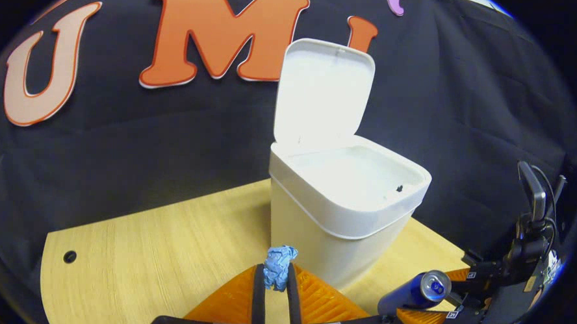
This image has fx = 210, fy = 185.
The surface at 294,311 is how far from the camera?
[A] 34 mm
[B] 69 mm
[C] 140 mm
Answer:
B
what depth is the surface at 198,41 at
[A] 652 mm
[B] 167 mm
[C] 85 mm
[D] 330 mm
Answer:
D
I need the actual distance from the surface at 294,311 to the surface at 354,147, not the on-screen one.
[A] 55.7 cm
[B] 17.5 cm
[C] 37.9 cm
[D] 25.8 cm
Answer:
C
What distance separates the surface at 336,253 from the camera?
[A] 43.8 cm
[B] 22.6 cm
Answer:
B
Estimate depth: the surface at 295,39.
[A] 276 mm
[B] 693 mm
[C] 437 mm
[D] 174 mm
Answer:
C
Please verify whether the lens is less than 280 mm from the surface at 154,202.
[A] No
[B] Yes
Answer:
A
